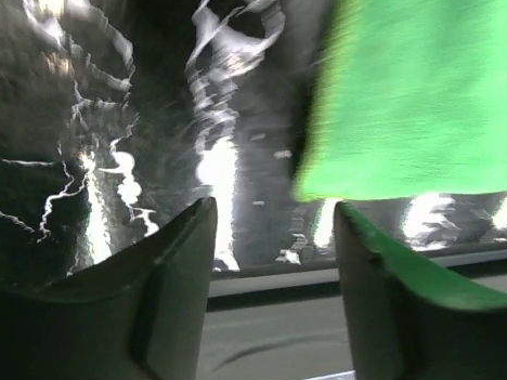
**how far till the fingertips are even with the green towel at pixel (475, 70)
Options: 5.3 cm | 2.5 cm**
5.3 cm

**With respect to the gripper, is the green towel located on the left or on the right?
Options: right | left**
right

